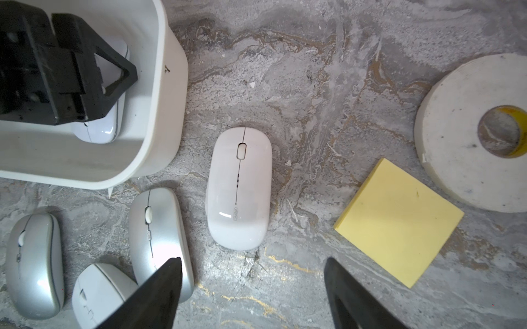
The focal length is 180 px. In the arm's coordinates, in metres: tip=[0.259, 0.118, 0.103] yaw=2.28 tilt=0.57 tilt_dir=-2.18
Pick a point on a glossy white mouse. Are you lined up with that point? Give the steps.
Glossy white mouse: pixel (99, 132)
Where the gripper would land: (267, 229)
Gap right in the image ≈ -0.183 m
Gap up in the image ≈ 0.090 m
Image right, in the arm's axes = (cos(yaw), sin(yaw)) = (cos(2.28), sin(2.28)) = (-0.651, 0.759)
Image up, in the arm's axes = (-sin(yaw), cos(yaw)) = (-0.759, -0.651)
Move = gap right · image right + gap up · image up = -0.183 · (-0.651, 0.759) + 0.090 · (-0.759, -0.651) = (0.051, -0.197) m
Goal = tip + move = (0.259, 0.118) + (0.051, -0.197) = (0.310, -0.079) m
Distance to move = √(0.051² + (-0.197)²) = 0.203 m
Lined up (within 0.02 m)? 0.203 ≥ 0.02, so no
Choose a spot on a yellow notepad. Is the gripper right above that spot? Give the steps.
Yellow notepad: pixel (398, 220)
Where the gripper would land: (267, 229)
Gap right in the image ≈ 0.115 m
Gap up in the image ≈ 0.011 m
Image right, in the arm's axes = (cos(yaw), sin(yaw)) = (cos(2.28), sin(2.28)) = (-0.651, 0.759)
Image up, in the arm's axes = (-sin(yaw), cos(yaw)) = (-0.759, -0.651)
Move = gap right · image right + gap up · image up = 0.115 · (-0.651, 0.759) + 0.011 · (-0.759, -0.651) = (-0.083, 0.080) m
Goal = tip + move = (0.259, 0.118) + (-0.083, 0.080) = (0.176, 0.198) m
Distance to move = √((-0.083)² + 0.080²) = 0.115 m
Lined up (within 0.02 m)? 0.115 ≥ 0.02, so no
